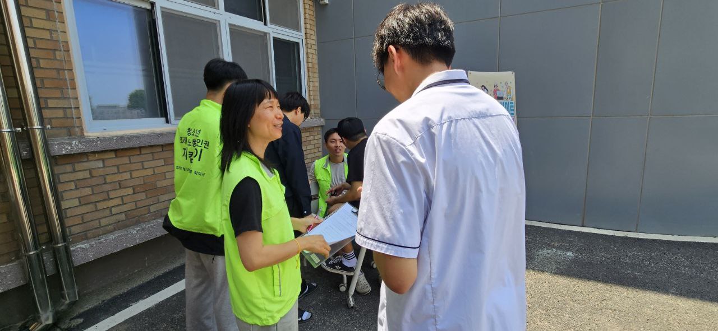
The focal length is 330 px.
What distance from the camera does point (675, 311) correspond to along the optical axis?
276cm

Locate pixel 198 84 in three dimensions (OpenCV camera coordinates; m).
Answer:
(-1.99, -1.01, 4.15)

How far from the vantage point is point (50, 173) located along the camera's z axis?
2609mm

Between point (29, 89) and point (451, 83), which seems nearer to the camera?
point (451, 83)

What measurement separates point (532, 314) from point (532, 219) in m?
2.34

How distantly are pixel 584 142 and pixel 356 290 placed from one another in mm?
3501

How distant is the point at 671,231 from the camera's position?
4148 mm

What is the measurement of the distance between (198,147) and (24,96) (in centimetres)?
165

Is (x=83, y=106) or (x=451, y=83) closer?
(x=451, y=83)

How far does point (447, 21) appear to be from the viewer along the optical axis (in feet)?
3.50

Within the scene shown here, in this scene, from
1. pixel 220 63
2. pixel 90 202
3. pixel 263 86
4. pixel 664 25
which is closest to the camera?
pixel 263 86

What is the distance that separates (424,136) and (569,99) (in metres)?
4.34

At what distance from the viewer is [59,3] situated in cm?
278

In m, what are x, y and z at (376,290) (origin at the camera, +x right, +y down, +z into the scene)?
(0.17, 1.19, 3.16)

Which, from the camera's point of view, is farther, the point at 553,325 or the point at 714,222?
the point at 714,222

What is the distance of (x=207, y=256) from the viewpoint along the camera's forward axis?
6.68 ft

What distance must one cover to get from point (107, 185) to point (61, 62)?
3.62ft

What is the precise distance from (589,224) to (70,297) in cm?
576

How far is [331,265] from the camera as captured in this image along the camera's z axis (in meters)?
3.18

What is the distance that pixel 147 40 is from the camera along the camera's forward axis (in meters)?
3.58

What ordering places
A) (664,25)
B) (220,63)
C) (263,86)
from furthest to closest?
(664,25) > (220,63) > (263,86)

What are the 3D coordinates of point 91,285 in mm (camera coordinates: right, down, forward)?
(-2451, 1106, 3061)

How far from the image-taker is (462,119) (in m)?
0.93
